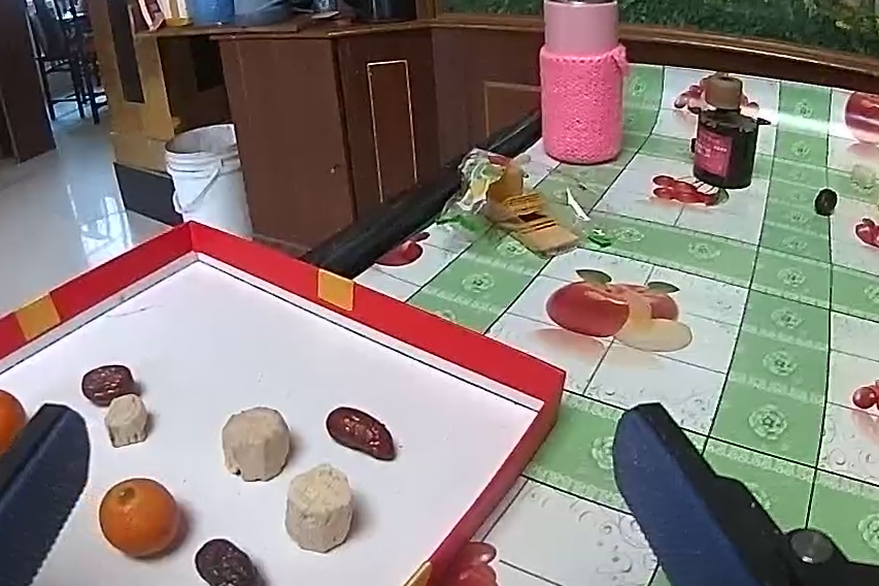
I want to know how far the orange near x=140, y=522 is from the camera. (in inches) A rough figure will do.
Roughly 8 in.
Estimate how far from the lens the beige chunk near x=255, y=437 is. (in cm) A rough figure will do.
Roughly 24 cm.
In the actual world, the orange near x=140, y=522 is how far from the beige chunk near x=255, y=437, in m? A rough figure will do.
Roughly 0.06 m.
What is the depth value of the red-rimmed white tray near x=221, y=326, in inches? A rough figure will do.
Roughly 14 in.
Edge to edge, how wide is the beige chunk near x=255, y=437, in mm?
Roughly 27 mm.
